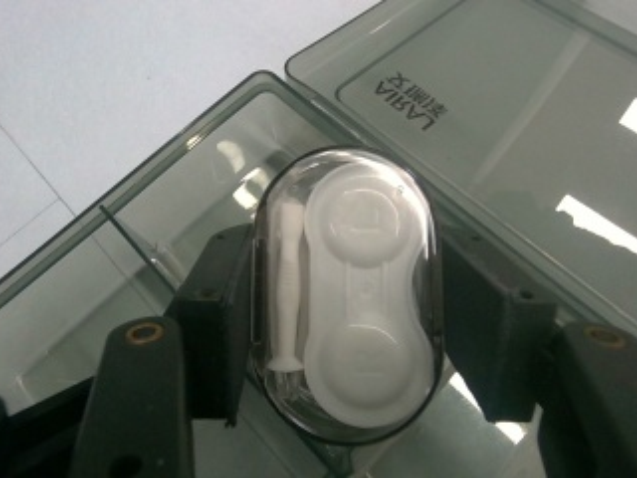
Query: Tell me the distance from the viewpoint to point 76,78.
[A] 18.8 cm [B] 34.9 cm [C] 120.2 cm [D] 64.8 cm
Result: A
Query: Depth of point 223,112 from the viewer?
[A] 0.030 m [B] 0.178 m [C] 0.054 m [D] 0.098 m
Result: B
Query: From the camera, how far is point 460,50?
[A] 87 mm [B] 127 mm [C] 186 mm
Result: C
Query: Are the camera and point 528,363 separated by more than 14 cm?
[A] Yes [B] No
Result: B
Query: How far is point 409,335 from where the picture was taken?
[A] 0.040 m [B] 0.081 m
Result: B
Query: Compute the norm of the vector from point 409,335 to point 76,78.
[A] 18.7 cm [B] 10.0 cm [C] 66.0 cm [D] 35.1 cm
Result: A
